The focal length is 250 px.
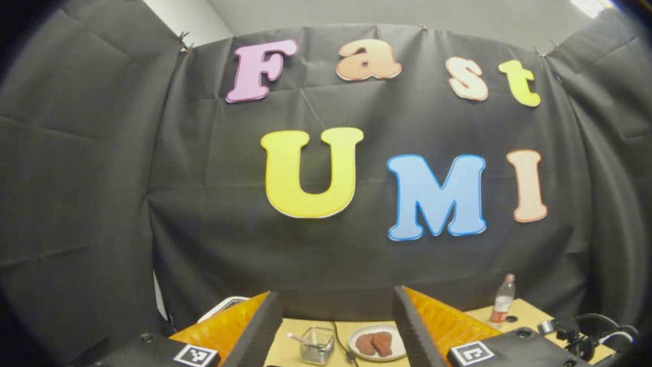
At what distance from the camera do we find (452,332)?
0.079 m

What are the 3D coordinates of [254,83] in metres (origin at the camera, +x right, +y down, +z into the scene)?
(-0.309, -0.491, 0.924)

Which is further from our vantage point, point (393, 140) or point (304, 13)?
point (304, 13)

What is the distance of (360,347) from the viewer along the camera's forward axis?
590 millimetres

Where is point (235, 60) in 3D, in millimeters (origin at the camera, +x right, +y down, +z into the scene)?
(-425, -655, 937)

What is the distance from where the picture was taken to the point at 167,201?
2.770 ft

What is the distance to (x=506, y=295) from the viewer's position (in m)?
0.566

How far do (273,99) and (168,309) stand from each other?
46.70 inches

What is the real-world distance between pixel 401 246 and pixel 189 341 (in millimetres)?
826

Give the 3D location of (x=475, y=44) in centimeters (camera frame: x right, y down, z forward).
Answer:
(75.1, -80.4, 84.3)

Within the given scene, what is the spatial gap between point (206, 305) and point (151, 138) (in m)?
0.859

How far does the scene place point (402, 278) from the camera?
796 millimetres

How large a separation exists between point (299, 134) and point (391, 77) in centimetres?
46.4

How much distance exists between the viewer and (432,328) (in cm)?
8.8

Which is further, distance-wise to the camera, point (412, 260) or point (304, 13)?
point (304, 13)

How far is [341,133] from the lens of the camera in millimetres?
861

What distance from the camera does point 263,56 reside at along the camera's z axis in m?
0.936

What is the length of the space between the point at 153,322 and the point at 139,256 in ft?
1.061

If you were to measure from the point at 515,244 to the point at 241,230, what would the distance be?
1118mm

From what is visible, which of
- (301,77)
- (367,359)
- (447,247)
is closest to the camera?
(367,359)

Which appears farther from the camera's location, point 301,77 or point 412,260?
point 301,77

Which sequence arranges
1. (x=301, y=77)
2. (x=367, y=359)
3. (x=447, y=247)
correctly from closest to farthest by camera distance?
1. (x=367, y=359)
2. (x=447, y=247)
3. (x=301, y=77)

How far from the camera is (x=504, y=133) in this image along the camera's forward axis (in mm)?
799
